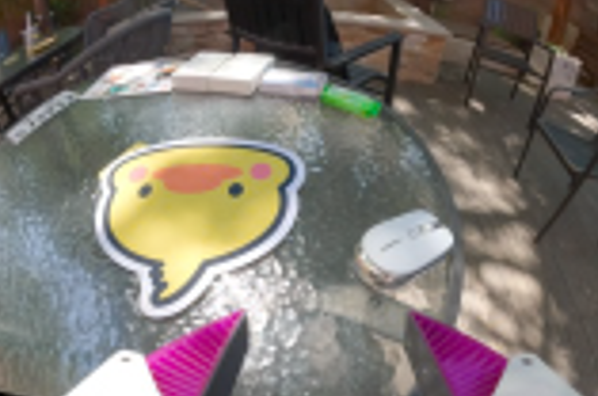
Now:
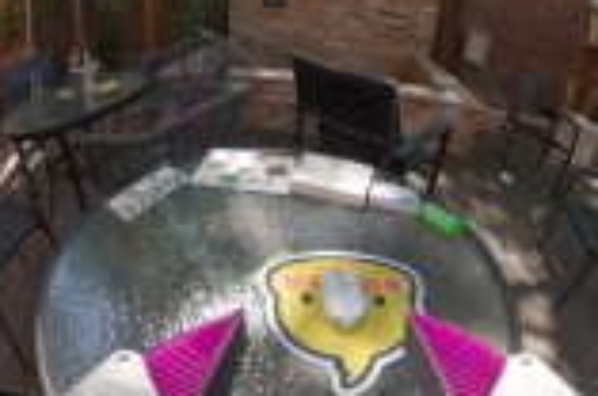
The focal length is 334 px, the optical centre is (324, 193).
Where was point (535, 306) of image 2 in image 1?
[514, 238]
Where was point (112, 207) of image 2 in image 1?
[9, 136]
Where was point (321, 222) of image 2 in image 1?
[201, 115]
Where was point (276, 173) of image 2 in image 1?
[166, 75]
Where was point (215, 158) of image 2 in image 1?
[111, 74]
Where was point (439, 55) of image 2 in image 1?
out of view
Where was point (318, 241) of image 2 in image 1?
[183, 131]
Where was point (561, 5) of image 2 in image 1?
out of view
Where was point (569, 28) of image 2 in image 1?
out of view
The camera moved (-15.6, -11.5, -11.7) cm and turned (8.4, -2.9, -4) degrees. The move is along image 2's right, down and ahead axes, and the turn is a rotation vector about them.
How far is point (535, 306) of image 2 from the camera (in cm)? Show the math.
In image 1: (514, 238)
Lens distortion: too large to triangulate
Estimated depth: about 134.3 cm
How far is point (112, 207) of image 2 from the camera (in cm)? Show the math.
In image 1: (9, 136)
Lens distortion: too large to triangulate
Estimated depth: about 55.3 cm
